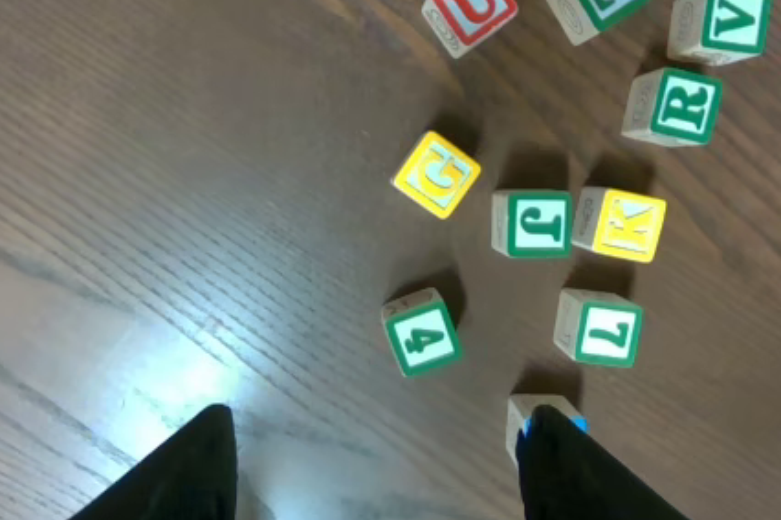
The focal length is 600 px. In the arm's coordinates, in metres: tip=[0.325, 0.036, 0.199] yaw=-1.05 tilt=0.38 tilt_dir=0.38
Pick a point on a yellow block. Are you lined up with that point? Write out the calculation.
Yellow block: at (437, 174)
Going straight down, the gripper lands at: (348, 264)
Error right in the picture ≈ 0.038 m
Error up in the picture ≈ 0.045 m
Picture right, in the arm's axes = (cos(yaw), sin(yaw)) = (cos(-1.05), sin(-1.05)) = (0.498, -0.867)
Picture up, in the arm's axes = (-sin(yaw), cos(yaw)) = (0.867, 0.498)
Move = error right * picture right + error up * picture up = 0.038 * (0.498, -0.867) + 0.045 * (0.867, 0.498) = (0.058, -0.011) m
Goal = tip + move = (0.325, 0.036) + (0.058, -0.011) = (0.383, 0.025) m
Distance to move = sqrt(0.058^2 + (-0.011)^2) = 0.059 m
Lined up (within 0.02 m)? 0.059 >= 0.02, so no
